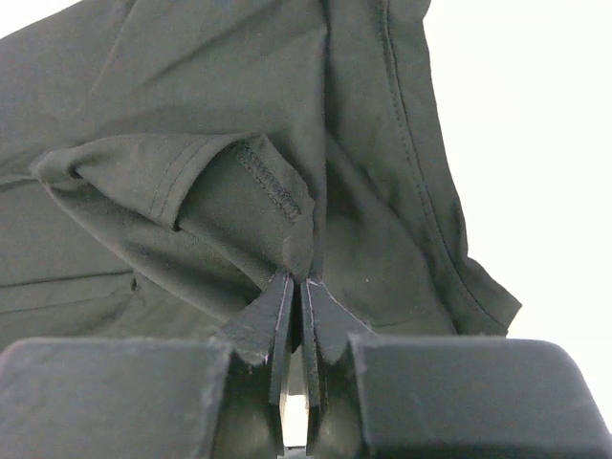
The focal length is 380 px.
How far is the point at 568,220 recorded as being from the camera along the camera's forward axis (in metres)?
0.190

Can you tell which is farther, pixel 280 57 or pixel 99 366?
pixel 280 57

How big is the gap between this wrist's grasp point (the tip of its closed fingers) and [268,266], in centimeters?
2.1

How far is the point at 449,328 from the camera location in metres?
0.197

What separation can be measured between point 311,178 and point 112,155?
3.94 inches

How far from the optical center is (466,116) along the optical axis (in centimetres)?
18.7

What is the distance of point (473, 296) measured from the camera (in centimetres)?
19.3

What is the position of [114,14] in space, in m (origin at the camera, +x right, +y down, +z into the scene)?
(-0.102, -0.115, 0.201)

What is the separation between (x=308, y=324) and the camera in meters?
0.090

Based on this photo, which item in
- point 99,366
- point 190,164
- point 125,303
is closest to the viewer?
point 99,366

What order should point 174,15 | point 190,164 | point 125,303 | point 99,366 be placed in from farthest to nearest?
point 125,303 → point 174,15 → point 190,164 → point 99,366

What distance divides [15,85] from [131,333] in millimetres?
171

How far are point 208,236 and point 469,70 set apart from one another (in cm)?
14.8

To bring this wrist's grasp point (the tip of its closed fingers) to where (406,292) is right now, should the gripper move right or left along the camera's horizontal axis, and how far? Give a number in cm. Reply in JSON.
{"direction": "right", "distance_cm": 5.6}

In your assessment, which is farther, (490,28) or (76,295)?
(76,295)

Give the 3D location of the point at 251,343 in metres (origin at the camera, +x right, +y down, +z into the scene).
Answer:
(-0.010, 0.023, 0.074)

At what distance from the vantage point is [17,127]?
0.737ft

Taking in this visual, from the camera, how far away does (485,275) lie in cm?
19.2

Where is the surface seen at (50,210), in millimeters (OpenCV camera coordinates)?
(-172, -12, 253)

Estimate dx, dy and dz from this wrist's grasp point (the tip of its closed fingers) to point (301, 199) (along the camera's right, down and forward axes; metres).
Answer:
(0.002, -0.031, 0.013)

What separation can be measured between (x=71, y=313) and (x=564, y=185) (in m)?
0.323

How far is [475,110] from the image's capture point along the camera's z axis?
185 millimetres

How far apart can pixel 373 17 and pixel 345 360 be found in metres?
0.174

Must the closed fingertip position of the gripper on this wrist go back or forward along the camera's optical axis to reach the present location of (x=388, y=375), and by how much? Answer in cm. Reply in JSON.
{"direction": "back", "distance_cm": 11.7}

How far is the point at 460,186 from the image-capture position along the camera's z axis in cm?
19.7

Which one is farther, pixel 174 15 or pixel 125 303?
pixel 125 303

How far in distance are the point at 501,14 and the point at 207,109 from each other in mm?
146
